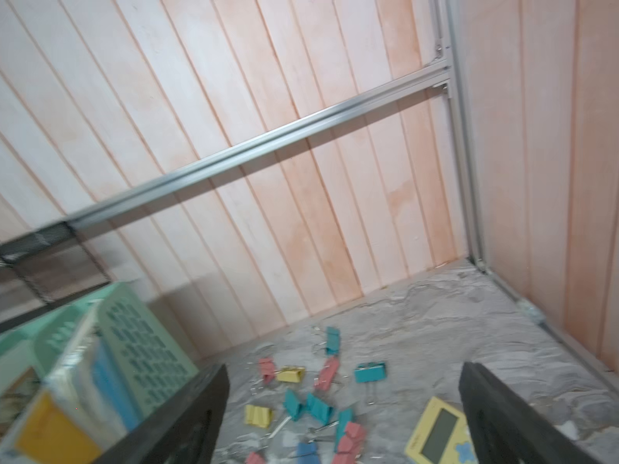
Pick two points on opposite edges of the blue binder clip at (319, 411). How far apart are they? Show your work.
Actual size: about 4.6 cm
Edge pixels: (306, 402), (329, 418)
Size in the image = sqrt((329 - 306)^2 + (418 - 402)^2) = 28 px
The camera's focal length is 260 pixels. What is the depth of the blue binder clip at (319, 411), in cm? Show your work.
Depth = focal length * actual size / size in the image = 260 * 4.6 / 28 = 42.7 cm
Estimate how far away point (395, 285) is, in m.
0.619
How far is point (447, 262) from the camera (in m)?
0.606
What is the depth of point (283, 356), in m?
0.547
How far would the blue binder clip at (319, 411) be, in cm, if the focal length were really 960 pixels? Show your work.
Depth = focal length * actual size / size in the image = 960 * 4.6 / 28 = 157.7 cm
